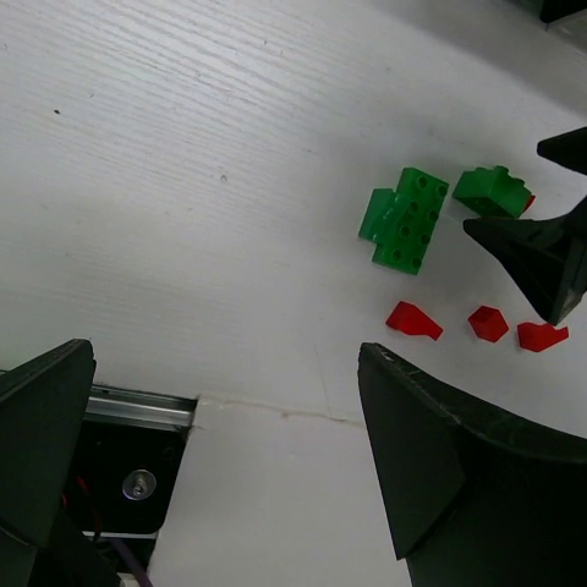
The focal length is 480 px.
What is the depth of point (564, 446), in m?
0.067
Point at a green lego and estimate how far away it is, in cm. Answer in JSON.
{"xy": [400, 219], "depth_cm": 30.4}
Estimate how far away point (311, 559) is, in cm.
34.5
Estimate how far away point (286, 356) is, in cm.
31.1
